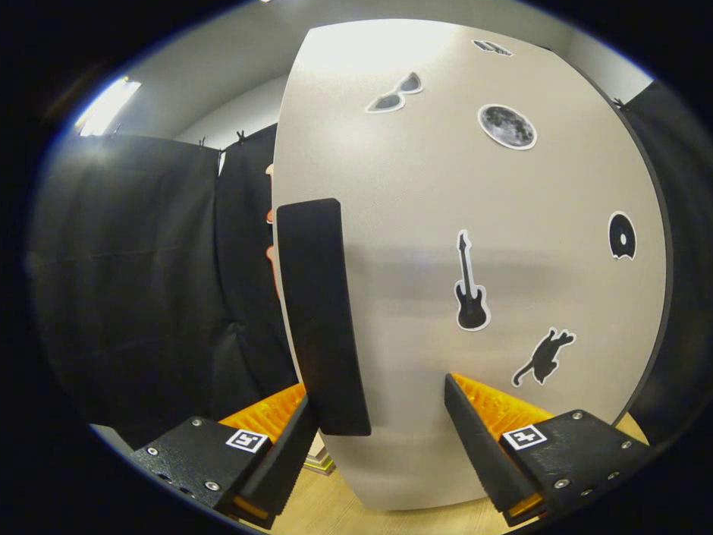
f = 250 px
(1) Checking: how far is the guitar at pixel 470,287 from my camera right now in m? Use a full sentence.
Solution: The guitar at pixel 470,287 sits 0.139 metres from the camera.
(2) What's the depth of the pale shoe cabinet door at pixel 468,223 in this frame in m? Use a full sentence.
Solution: The pale shoe cabinet door at pixel 468,223 is at a depth of 0.138 metres.
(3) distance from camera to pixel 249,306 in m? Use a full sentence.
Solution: The photo places pixel 249,306 at a depth of 0.894 metres.
